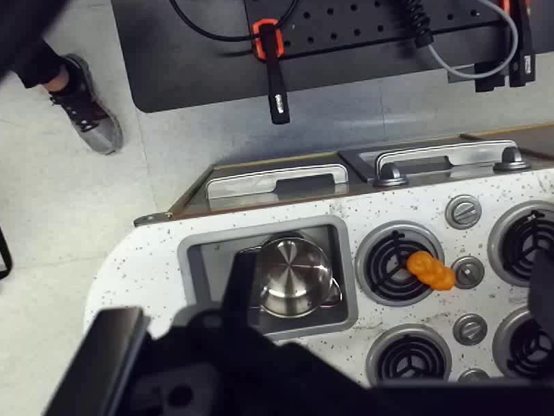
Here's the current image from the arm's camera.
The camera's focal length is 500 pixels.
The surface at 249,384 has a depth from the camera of 92 mm.
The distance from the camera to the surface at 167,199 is 1371 mm.
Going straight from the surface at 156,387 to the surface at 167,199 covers 1289 mm.
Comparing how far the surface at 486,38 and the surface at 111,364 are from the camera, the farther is the surface at 486,38.
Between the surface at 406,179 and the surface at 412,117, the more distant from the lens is the surface at 412,117.
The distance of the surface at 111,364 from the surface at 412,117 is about 1262 mm.
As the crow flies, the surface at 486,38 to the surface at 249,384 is 555 mm.
